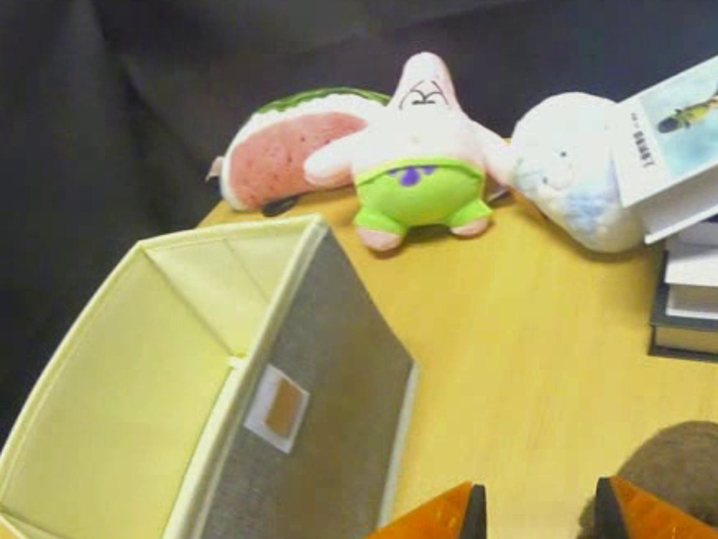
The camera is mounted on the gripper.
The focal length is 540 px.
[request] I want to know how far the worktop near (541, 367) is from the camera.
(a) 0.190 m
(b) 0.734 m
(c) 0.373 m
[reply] c
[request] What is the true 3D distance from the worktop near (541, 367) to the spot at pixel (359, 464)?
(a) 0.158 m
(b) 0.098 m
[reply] a
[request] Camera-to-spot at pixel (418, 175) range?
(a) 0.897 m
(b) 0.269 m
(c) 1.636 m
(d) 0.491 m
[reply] d
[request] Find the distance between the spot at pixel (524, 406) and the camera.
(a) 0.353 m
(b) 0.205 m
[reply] a
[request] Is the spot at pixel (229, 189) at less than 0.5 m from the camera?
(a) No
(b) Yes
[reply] a
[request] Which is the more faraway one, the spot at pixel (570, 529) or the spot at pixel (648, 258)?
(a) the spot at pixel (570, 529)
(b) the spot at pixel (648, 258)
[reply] b
